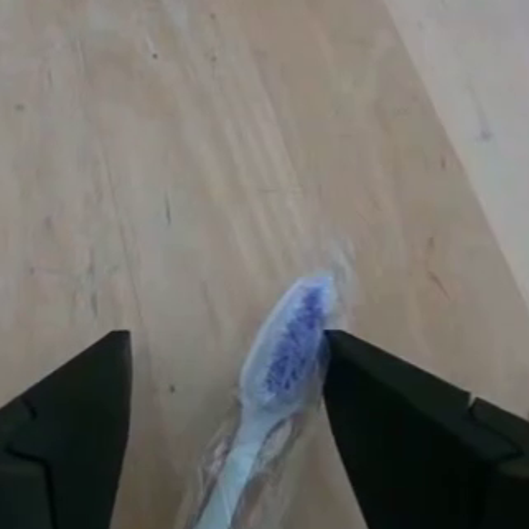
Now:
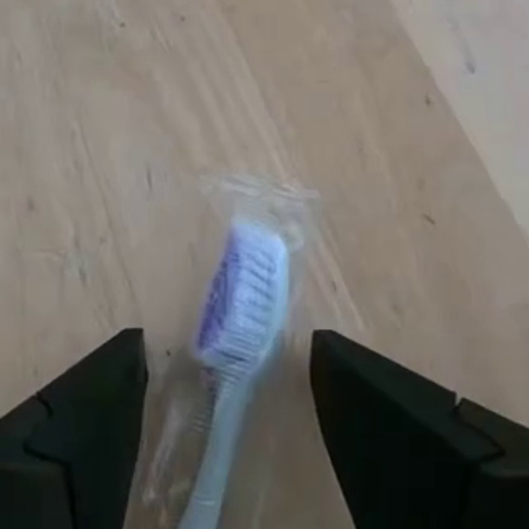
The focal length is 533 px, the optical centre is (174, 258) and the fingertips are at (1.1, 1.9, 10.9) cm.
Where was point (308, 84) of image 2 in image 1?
[330, 137]
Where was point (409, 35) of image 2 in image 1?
[430, 98]
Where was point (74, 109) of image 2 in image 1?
[100, 135]
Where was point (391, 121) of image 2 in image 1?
[406, 179]
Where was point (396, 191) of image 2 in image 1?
[405, 248]
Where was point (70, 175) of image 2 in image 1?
[90, 200]
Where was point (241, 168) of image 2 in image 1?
[259, 212]
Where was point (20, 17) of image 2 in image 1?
[54, 38]
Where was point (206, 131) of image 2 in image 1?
[228, 171]
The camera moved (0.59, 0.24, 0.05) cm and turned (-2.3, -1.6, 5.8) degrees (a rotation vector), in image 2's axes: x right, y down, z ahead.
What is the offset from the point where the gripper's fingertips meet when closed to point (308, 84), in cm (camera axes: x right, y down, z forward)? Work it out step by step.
In image 1: (330, 137)
Lens distortion: small
Without the rotation = (330, 137) rotated by (2.3, 1.6, -5.8) degrees = (334, 97)
Shift in x = 334 - 308 = 26 px
Pixels from centre = 334 - 174 = 160 px
Depth = (focal length * move right - pixels from centre * move ahead) / shift = (533 * 0.59 - 160 * 0.05) / 26 = (314.47 - 8) / 26 = 306.47 / 26 = 11.8 cm
Right of the camera = (x - centre x) * depth / focal length = (308 - 174) * 11.8 / 533 = 3.0 cm
Down from the camera = (y - centre y) * depth / focal length = (84 - 258) * 11.8 / 533 = -3.9 cm
Offset = (right, down, depth) - fingertips = (3.0, -3.9, 11.8) - (1.1, 1.9, 10.9) = (1.9, -5.8, 0.9) cm
Would closing now pinch that exact spot? no
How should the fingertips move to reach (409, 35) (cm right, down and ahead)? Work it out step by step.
In image 1: (430, 98)
Lens distortion: small
Without the rotation = (430, 98) rotated by (2.3, 1.6, -5.8) degrees = (433, 45)
Shift in x = 433 - 409 = 24 px
Pixels from centre = 433 - 174 = 259 px
Depth = (focal length * move right - pixels from centre * move ahead) / shift = (533 * 0.59 - 259 * 0.05) / 24 = (314.47 - 12.95) / 24 = 301.52 / 24 = 12.6 cm
Right of the camera = (x - centre x) * depth / focal length = (409 - 174) * 12.6 / 533 = 5.6 cm
Down from the camera = (y - centre y) * depth / focal length = (35 - 258) * 12.6 / 533 = -5.3 cm
Offset = (right, down, depth) - fingertips = (5.6, -5.3, 12.6) - (1.1, 1.9, 10.9) = (4.5, -7.2, 1.7) cm
Would closing now pinch that exact spot? no
